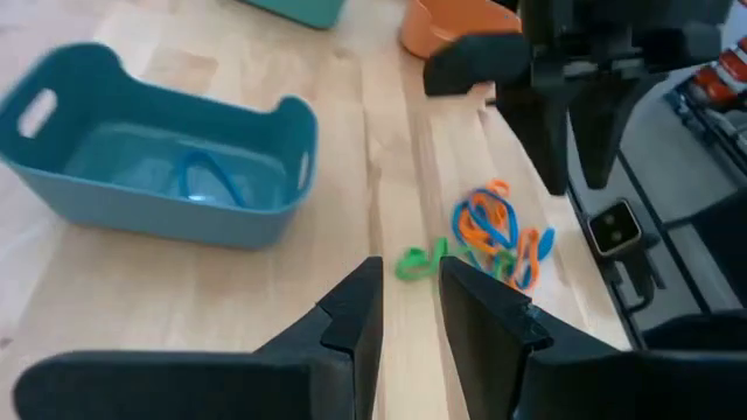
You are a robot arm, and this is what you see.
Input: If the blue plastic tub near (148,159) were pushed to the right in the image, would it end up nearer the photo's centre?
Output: yes
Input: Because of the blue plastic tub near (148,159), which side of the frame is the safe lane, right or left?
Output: right
